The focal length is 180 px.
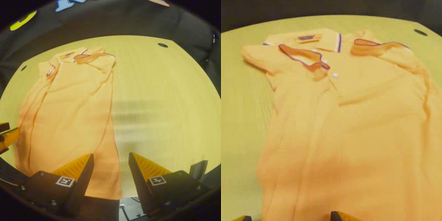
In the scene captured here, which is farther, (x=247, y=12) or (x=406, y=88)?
(x=247, y=12)

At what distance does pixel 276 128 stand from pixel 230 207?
12.7 cm

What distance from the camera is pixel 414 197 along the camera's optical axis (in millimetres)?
173

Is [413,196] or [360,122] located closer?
[413,196]

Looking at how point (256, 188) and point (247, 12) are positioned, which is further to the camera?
point (247, 12)

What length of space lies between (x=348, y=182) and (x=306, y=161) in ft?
0.18

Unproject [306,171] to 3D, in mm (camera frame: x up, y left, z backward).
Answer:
(-74, 25, -181)

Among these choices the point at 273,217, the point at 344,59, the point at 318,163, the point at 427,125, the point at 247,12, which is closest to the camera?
the point at 273,217

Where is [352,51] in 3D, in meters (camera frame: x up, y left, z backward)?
(0.139, -0.048, -0.353)

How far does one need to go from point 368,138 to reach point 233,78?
269 mm

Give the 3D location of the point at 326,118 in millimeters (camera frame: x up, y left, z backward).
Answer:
(-12, 6, -232)

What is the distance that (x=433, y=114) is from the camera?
26.2 centimetres

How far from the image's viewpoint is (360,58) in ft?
1.12

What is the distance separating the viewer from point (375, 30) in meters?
0.50

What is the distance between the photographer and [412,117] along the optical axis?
25.3 cm

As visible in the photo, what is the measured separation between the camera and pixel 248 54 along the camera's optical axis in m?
0.32

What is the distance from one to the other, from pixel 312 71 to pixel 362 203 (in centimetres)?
24.2

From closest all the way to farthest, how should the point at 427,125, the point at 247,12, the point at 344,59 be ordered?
the point at 427,125
the point at 344,59
the point at 247,12

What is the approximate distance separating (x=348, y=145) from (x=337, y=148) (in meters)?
0.01

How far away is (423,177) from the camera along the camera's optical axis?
0.632 ft

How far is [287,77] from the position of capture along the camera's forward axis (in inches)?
11.24

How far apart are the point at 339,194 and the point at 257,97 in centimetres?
20.1

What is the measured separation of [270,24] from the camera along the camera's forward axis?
1.620ft
